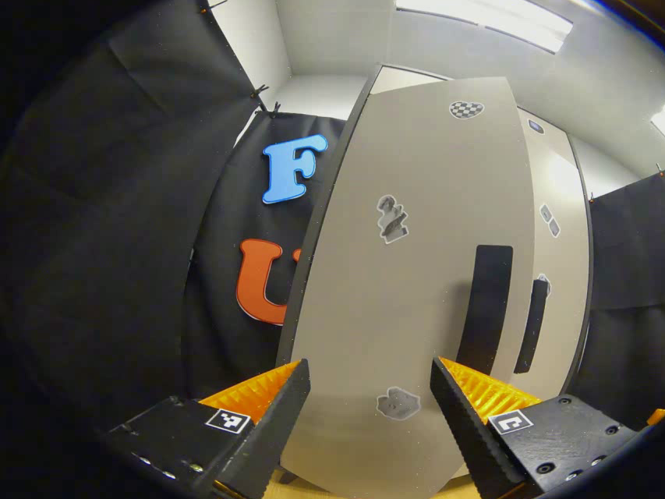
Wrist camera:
Q1. the surface at [443, 114] vs the surface at [510, 248], which is further away
A1. The surface at [443, 114]

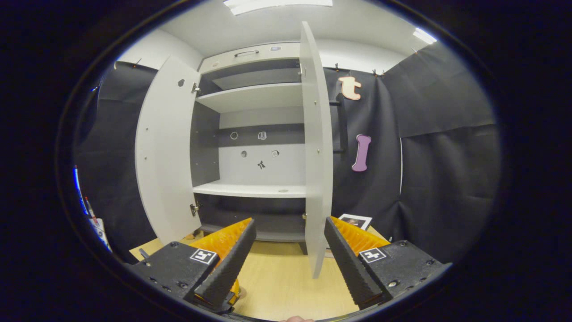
Q2. the surface at [306, 272] vs the surface at [406, 163], which is further away
A2. The surface at [406, 163]

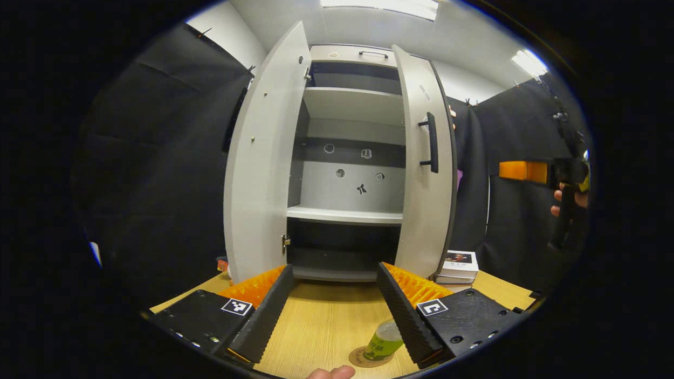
Q3. the surface at [296, 255] vs the surface at [273, 121], which is further away
A3. The surface at [296, 255]

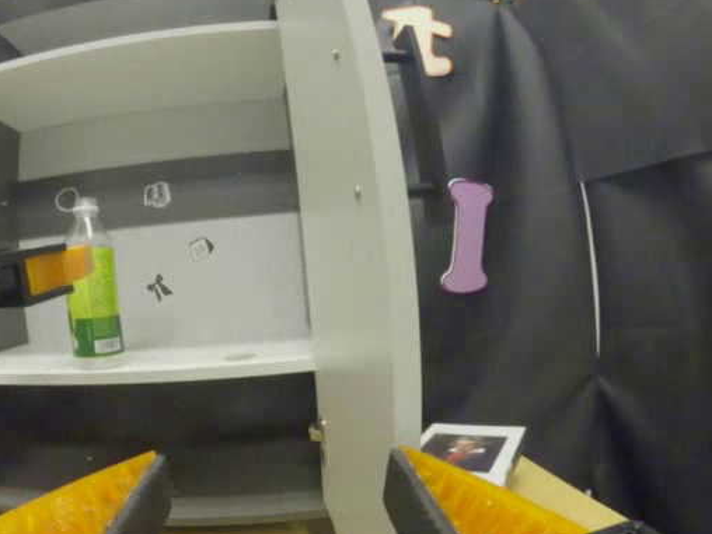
Q4. the surface at [554, 27] vs the surface at [279, 80], which is further away
A4. The surface at [554, 27]

